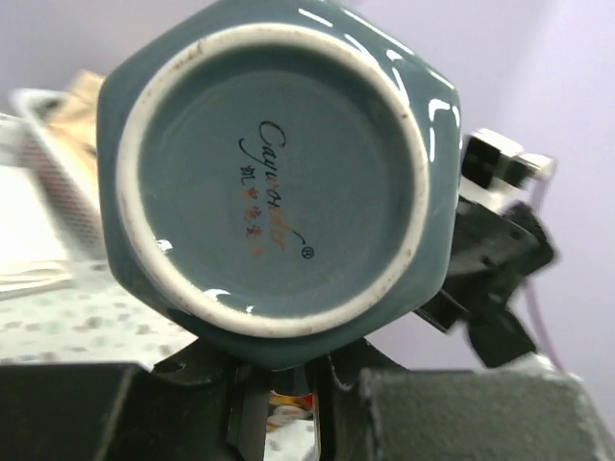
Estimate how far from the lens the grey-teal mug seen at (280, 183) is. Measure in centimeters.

6.9 centimeters.

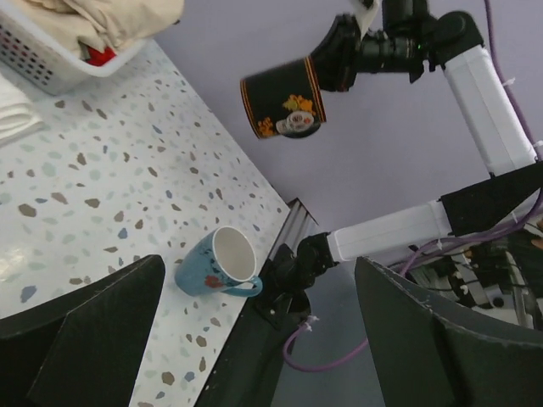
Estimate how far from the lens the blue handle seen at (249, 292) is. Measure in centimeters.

50.3 centimeters.

